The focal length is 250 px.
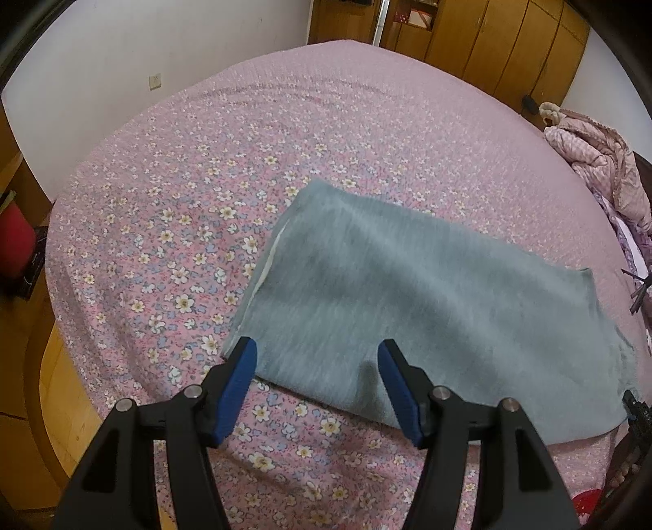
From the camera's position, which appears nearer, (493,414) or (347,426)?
(493,414)

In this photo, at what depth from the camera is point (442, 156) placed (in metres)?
0.276

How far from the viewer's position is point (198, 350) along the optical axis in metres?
0.129

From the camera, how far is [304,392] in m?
0.123

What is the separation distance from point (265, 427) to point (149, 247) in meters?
0.148

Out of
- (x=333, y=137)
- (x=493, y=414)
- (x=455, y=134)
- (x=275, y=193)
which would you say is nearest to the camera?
(x=493, y=414)

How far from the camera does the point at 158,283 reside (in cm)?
14.4

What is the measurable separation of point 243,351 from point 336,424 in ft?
0.220

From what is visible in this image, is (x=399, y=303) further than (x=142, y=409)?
Yes

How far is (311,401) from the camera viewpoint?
4.90 inches

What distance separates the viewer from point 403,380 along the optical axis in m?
0.085

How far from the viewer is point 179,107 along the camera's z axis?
27.5 centimetres

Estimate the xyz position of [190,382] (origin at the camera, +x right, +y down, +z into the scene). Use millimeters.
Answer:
(-71, 58, 119)

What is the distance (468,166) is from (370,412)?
33.9 centimetres

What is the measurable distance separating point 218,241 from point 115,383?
123 mm

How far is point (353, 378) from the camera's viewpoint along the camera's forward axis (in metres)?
0.127

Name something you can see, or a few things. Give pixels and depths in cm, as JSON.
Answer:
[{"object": "pink flowered bedspread", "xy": [171, 228], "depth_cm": 16.6}]

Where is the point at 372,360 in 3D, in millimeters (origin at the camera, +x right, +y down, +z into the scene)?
(32, 46, 133)
